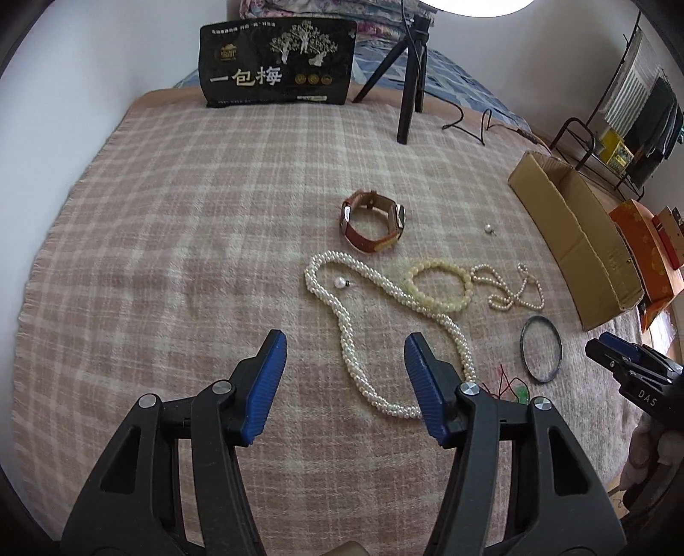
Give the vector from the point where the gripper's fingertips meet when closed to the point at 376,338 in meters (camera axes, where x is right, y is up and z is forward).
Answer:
(0.025, -0.015, 0.054)

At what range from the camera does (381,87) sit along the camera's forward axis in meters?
0.432

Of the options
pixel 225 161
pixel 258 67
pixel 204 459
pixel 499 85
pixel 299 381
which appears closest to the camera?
pixel 204 459

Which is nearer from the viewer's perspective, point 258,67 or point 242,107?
point 258,67

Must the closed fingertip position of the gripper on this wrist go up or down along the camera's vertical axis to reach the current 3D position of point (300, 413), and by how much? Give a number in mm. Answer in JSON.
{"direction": "down", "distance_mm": 59}

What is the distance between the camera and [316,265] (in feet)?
0.674

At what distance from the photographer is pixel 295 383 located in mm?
161

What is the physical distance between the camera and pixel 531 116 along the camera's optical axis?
1.366m

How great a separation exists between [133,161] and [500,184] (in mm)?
513

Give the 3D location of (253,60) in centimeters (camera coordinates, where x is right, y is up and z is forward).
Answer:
(-13.1, 30.7, 27.8)

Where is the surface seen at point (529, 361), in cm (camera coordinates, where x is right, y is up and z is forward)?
(17.4, -8.5, 18.9)

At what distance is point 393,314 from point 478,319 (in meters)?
0.080

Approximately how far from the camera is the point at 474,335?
19.6 centimetres

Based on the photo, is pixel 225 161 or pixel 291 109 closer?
pixel 225 161

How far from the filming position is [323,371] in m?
0.167

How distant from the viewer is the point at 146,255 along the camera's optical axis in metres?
0.184

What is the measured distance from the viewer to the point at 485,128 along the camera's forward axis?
1.398 ft

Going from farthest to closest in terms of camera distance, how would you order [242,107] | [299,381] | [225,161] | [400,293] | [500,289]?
[242,107], [225,161], [500,289], [400,293], [299,381]

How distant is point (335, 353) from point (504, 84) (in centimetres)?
200.3

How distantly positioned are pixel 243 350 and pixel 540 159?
0.457 metres

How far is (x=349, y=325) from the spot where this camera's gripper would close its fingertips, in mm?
55

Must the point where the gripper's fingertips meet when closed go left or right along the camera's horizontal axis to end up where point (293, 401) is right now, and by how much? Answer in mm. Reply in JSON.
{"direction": "left", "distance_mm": 32}

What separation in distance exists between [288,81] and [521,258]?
0.396m

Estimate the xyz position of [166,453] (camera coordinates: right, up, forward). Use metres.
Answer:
(-0.051, -0.054, 0.049)

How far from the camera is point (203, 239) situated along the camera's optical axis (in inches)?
7.97

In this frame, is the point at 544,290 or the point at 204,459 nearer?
the point at 204,459

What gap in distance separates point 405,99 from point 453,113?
7.76 inches
